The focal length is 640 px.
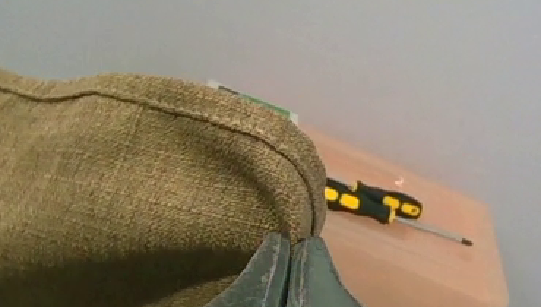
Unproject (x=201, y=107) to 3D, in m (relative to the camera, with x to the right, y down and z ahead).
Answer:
(-0.017, -0.011, 0.161)

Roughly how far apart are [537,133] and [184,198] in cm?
70.0

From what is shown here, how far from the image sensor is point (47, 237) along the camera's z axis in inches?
6.49

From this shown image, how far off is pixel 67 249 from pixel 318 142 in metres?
0.599

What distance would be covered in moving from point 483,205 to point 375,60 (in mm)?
228

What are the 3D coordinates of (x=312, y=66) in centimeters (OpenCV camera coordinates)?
(5.1, -10.4, 76.2)

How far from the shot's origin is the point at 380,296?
664 mm

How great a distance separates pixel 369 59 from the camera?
2.450 ft

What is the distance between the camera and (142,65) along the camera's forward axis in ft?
2.608

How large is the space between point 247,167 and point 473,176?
704 mm

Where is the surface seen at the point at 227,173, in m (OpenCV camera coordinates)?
(-0.010, 0.005, 0.156)

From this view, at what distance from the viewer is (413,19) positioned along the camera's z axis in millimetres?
716

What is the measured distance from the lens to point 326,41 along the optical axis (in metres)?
0.744

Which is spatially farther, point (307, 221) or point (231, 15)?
point (231, 15)

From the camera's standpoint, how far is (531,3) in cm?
68.5

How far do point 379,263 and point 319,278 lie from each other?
21.62 inches

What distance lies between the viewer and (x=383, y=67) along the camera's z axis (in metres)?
0.749

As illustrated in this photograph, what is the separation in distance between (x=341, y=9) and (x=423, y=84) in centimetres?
13.3

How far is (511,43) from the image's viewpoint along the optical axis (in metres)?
0.711

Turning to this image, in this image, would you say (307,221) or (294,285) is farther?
(307,221)

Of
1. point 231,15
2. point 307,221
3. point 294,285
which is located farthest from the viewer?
point 231,15

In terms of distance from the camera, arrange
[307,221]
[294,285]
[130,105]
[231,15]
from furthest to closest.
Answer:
[231,15] → [130,105] → [307,221] → [294,285]
